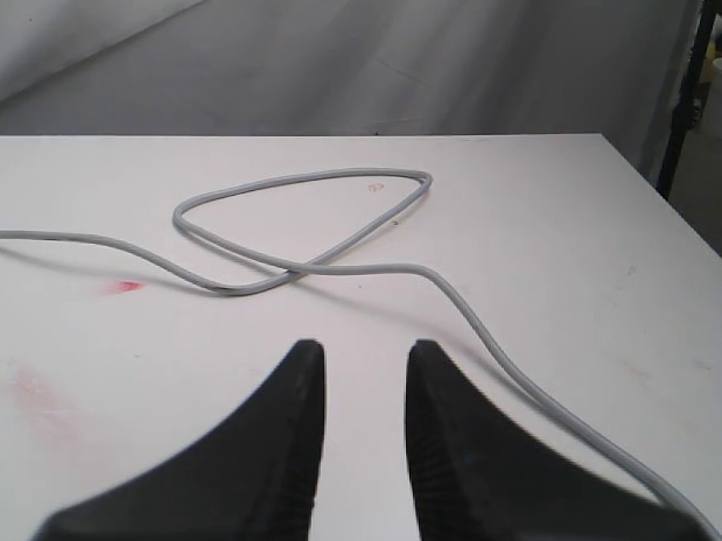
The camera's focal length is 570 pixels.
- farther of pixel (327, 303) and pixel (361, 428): pixel (327, 303)
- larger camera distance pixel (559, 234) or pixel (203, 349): pixel (559, 234)
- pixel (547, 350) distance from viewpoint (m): 0.38
